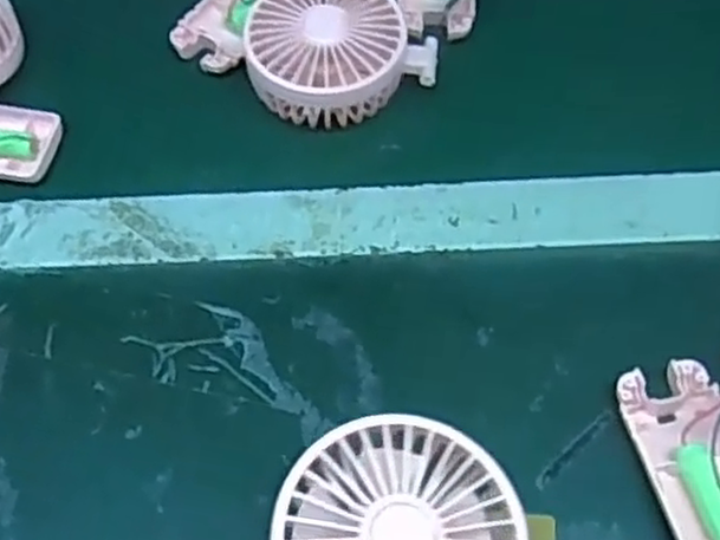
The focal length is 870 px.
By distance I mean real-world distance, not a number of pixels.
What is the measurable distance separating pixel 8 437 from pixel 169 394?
0.075 m

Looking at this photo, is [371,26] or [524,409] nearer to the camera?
[524,409]

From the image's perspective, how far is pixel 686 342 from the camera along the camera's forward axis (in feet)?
1.366

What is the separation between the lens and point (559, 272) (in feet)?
1.451

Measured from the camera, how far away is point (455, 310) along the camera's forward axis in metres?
0.431

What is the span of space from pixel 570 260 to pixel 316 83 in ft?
0.520

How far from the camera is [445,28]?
51.4 centimetres

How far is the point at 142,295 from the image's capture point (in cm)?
42.8

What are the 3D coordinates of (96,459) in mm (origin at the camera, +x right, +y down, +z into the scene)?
(-119, 85, 389)

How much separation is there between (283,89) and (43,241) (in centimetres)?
14.8

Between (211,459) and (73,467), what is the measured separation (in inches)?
2.43

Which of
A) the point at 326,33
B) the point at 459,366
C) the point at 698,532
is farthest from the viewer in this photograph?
the point at 326,33

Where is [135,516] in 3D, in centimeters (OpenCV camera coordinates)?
(-9.8, 10.8, 37.6)

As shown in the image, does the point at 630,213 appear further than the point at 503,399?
Yes

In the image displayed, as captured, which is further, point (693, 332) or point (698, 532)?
point (693, 332)

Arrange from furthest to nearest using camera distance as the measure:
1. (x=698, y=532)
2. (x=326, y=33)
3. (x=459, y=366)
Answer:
1. (x=326, y=33)
2. (x=459, y=366)
3. (x=698, y=532)

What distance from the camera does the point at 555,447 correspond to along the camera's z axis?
15.63 inches

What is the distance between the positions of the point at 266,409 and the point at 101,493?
3.22 inches

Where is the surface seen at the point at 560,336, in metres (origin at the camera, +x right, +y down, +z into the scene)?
(0.096, 0.032, 0.427)

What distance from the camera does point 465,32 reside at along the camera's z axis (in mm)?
514

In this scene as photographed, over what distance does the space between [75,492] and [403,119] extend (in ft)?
0.854

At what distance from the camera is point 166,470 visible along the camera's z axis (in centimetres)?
38.7

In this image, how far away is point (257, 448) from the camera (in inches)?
15.46
